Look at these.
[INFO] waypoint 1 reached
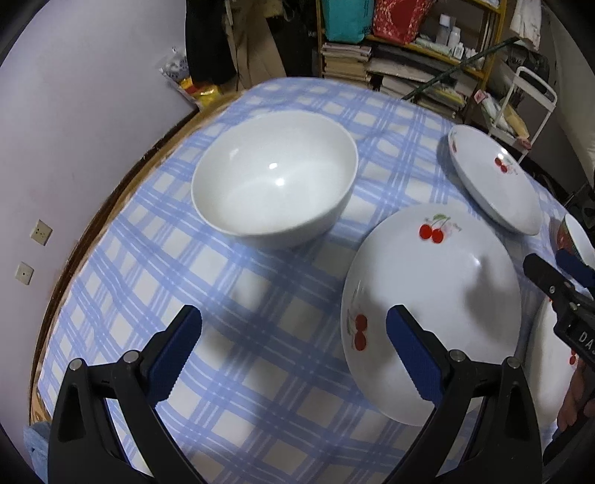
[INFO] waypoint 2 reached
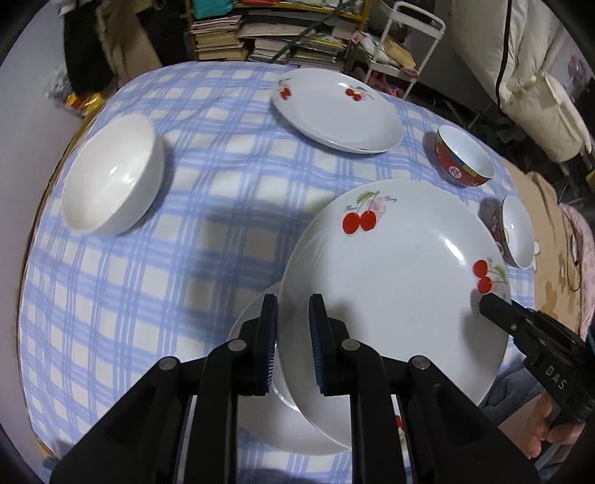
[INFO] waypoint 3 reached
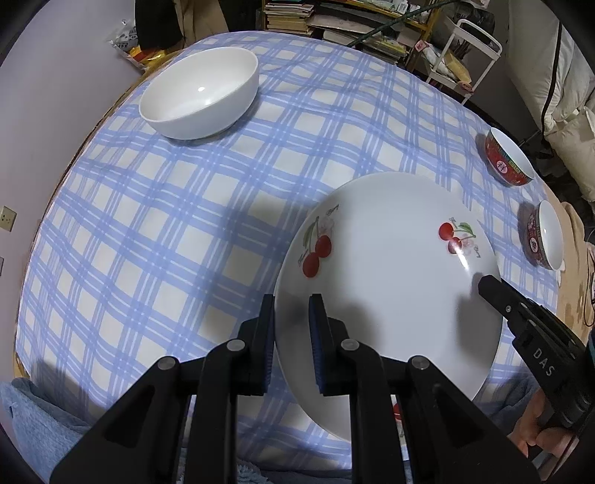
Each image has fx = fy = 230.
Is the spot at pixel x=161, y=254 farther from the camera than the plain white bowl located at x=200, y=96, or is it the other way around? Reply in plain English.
I'd go with the plain white bowl located at x=200, y=96.
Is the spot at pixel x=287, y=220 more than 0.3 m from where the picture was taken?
no
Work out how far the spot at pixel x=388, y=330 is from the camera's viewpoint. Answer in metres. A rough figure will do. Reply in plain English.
Approximately 0.14 m.
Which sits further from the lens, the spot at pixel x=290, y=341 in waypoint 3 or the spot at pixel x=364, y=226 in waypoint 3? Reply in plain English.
Probably the spot at pixel x=364, y=226 in waypoint 3.
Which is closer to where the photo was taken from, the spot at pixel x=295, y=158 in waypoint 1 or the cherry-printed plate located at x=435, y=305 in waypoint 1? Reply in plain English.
It's the cherry-printed plate located at x=435, y=305 in waypoint 1.
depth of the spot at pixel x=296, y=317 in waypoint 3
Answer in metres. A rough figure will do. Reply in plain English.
About 0.12 m.
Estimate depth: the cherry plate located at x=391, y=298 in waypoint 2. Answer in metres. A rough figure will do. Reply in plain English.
Close to 0.15 m.
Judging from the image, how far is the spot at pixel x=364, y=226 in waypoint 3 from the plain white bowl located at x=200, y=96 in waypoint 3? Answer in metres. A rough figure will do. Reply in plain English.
Best guess: 0.26 m.
